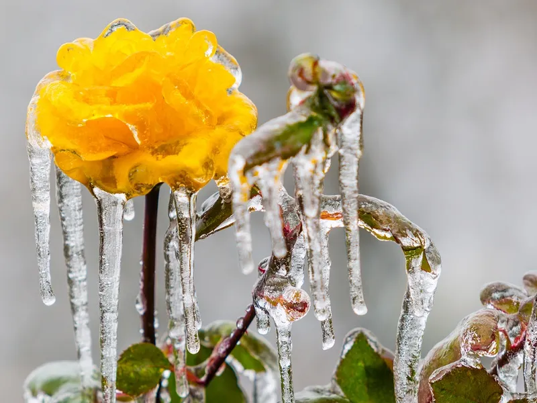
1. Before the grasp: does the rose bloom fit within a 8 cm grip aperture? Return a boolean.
true
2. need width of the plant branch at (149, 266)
The plant branch at (149, 266): about 0.4 cm.
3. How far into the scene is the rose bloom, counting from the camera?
It's roughly 26.1 cm from the lens.
